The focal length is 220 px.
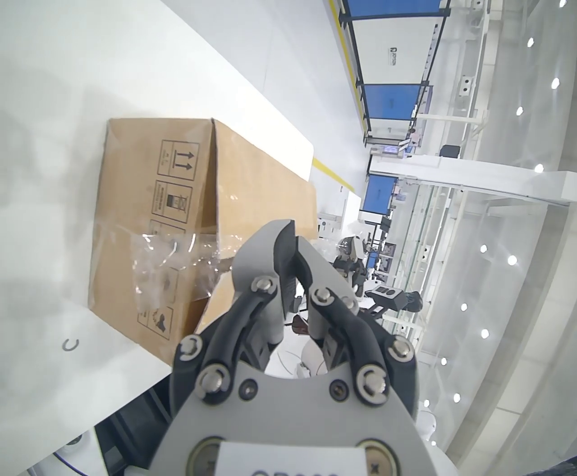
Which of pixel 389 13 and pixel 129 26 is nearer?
pixel 129 26

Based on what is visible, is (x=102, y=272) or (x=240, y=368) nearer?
(x=240, y=368)

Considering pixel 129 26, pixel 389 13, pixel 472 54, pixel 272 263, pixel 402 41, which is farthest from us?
pixel 472 54

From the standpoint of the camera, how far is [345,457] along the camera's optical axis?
0.044m

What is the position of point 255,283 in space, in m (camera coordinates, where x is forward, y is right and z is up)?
(0.088, -0.016, -0.019)

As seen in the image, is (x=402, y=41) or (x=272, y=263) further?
(x=402, y=41)

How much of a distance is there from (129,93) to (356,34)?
3407 mm

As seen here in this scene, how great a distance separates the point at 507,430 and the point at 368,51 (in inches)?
303.01

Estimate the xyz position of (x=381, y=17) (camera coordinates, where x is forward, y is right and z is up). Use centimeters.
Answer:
(217.8, 94.5, 241.5)

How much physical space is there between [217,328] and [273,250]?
4.1cm

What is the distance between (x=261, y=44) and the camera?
136.6cm

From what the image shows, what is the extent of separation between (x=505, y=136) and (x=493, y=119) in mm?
499

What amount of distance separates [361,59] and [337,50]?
2.295ft

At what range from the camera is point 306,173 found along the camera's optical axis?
2.734ft

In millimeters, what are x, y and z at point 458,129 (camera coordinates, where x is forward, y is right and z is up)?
(5027, 4000, 2646)

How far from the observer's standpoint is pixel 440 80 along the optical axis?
455.6 centimetres

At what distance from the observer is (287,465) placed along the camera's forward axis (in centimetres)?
4.3

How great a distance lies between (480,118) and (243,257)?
22.588 feet

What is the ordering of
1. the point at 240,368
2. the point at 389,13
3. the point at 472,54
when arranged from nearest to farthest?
the point at 240,368
the point at 389,13
the point at 472,54

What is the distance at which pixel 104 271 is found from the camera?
241 mm

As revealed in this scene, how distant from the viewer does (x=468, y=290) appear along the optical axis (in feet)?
17.922

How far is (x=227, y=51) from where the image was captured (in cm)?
114.3

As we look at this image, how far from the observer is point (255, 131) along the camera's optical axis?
490mm
